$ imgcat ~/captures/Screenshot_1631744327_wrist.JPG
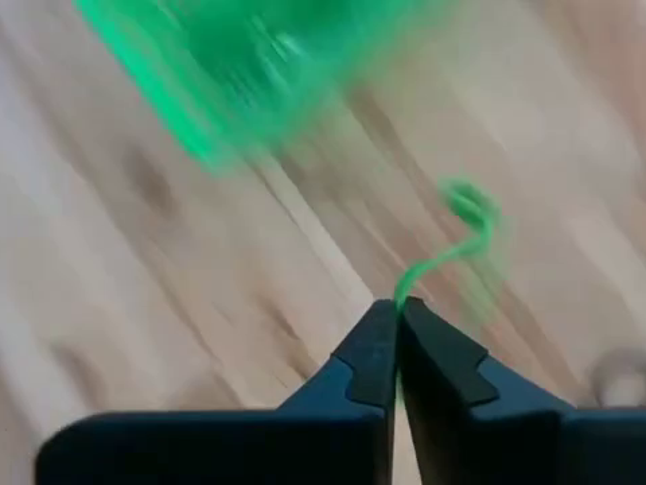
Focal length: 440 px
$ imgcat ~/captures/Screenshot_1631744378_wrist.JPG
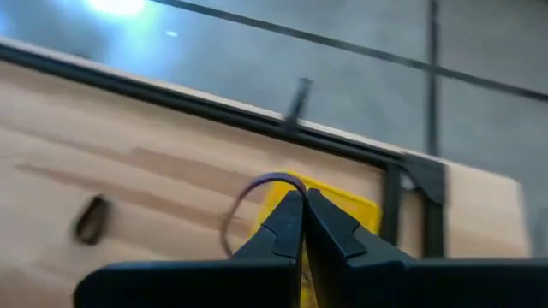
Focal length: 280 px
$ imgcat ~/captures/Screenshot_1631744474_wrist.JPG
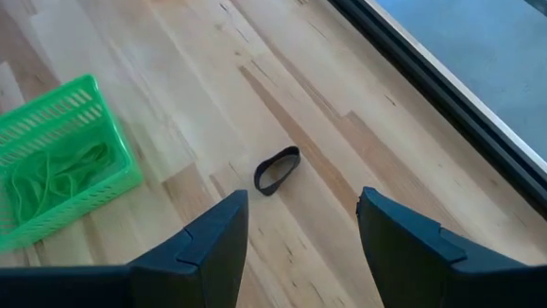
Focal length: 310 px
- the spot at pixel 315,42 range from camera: 35.0 centimetres
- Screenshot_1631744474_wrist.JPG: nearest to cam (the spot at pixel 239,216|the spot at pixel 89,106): the spot at pixel 239,216
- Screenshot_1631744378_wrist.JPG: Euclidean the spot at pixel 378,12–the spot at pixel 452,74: 69.3 centimetres
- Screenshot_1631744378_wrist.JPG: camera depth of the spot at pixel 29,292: 27.7 centimetres
